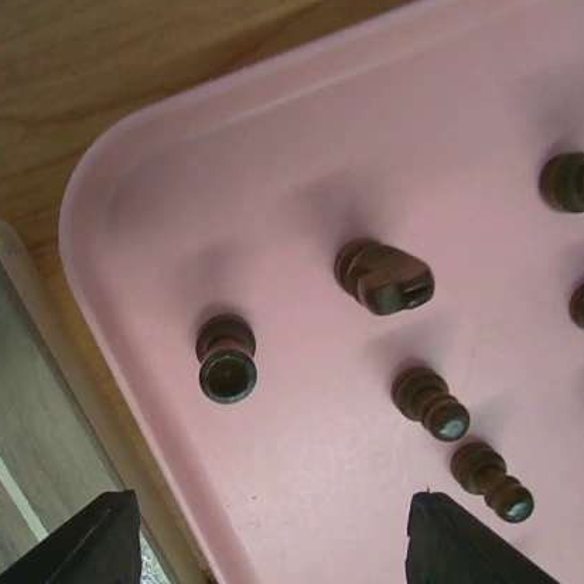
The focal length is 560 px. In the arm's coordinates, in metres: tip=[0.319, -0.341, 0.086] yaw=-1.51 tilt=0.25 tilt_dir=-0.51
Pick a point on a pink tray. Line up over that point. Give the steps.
Pink tray: at (407, 132)
Going straight down, the gripper lands at: (243, 391)
Error right in the picture ≈ 0.045 m
Error up in the picture ≈ 0.072 m
Picture right, in the arm's axes = (cos(yaw), sin(yaw)) = (cos(-1.51), sin(-1.51)) = (0.061, -0.998)
Picture up, in the arm's axes = (-sin(yaw), cos(yaw)) = (0.998, 0.061)
Move = error right * picture right + error up * picture up = 0.045 * (0.061, -0.998) + 0.072 * (0.998, 0.061) = (0.075, -0.041) m
Goal = tip + move = (0.319, -0.341) + (0.075, -0.041) = (0.394, -0.382) m
Length of the move = sqrt(0.075^2 + (-0.041)^2) = 0.085 m
Already lined up (within 0.02 m)? 0.085 >= 0.02, so no
